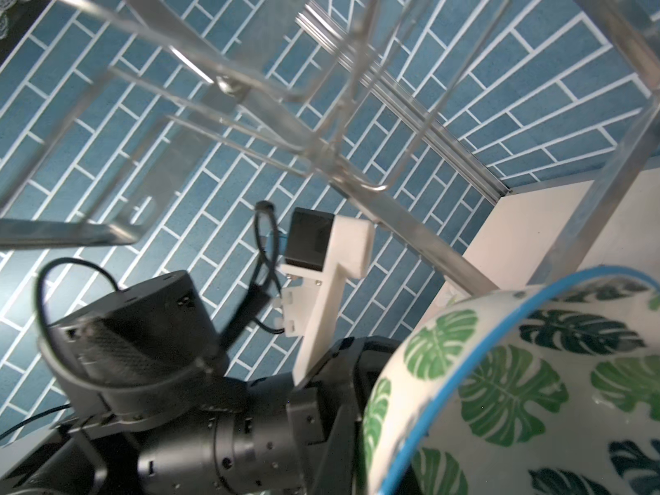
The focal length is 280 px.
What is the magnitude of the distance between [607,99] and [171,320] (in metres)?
0.473

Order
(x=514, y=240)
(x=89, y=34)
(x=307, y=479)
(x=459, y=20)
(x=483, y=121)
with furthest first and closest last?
(x=89, y=34) → (x=483, y=121) → (x=514, y=240) → (x=459, y=20) → (x=307, y=479)

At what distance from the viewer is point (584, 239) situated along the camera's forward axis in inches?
5.18

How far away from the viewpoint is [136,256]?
1.826 feet

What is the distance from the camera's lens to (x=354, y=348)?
16.0 cm

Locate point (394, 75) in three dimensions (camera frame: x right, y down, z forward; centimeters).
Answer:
(12.8, -30.6, 53.3)

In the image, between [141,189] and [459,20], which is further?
[459,20]

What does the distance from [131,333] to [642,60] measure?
0.288 metres

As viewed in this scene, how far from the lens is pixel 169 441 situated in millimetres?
152

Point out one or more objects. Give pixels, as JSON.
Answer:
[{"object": "leaf bowl", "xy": [515, 386]}]

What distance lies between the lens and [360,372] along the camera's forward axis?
13.1cm

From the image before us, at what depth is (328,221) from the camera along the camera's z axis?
15.6 cm

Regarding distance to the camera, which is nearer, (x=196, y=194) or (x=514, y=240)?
(x=514, y=240)

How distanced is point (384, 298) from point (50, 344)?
0.523 metres

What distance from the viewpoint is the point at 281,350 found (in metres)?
0.578

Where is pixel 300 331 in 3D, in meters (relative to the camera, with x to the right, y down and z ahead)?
(-0.017, 0.048, 0.169)

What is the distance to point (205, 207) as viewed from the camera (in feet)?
1.840

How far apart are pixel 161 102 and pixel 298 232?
1.759ft
